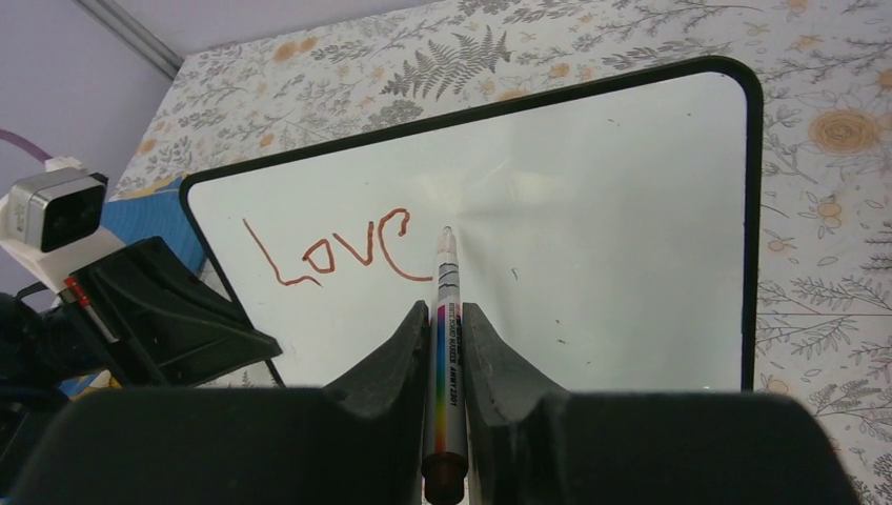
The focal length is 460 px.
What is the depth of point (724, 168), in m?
0.187
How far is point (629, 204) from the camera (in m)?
0.209
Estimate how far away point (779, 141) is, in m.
0.339
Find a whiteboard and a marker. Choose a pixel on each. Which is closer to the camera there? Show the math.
Whiteboard: pixel (581, 179), depth ~ 21.0 cm
Marker: pixel (444, 462), depth ~ 9.0 cm
Depths: 9.0 < 21.0
Answer: marker
